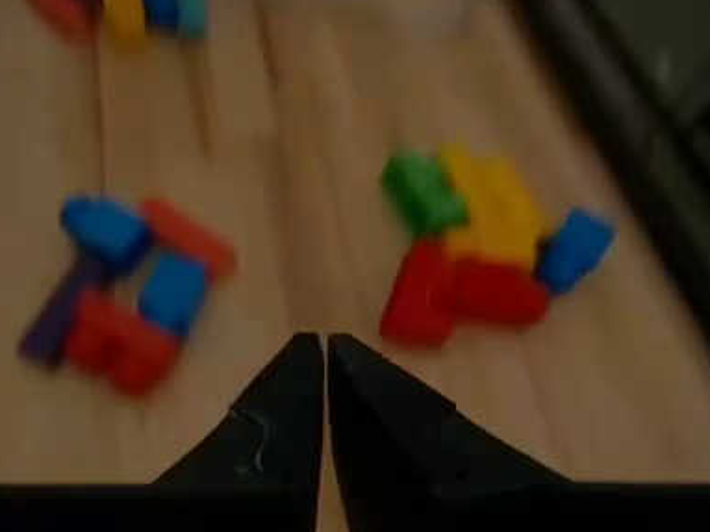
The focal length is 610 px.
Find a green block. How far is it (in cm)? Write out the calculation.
Pixel: (418, 186)
Opposite edges: (397, 152), (445, 229)
Span in the image = √((445 - 397)² + (229 - 152)²) = 91 px
True span ≈ 6.6 cm
Distance from the camera = focal length · true span / span in the image = 610 · 6.6 / 91 = 44.2 cm
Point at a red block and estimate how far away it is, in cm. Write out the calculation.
Pixel: (418, 317)
Opposite edges: (410, 344), (442, 247)
Span in the image = √((442 - 410)² + (344 - 247)²) = 102 px
True span ≈ 6.7 cm
Distance from the camera = focal length · true span / span in the image = 610 · 6.7 / 102 = 40.1 cm
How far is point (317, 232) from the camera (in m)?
0.429
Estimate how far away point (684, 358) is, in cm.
39.8
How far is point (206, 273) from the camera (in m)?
0.377
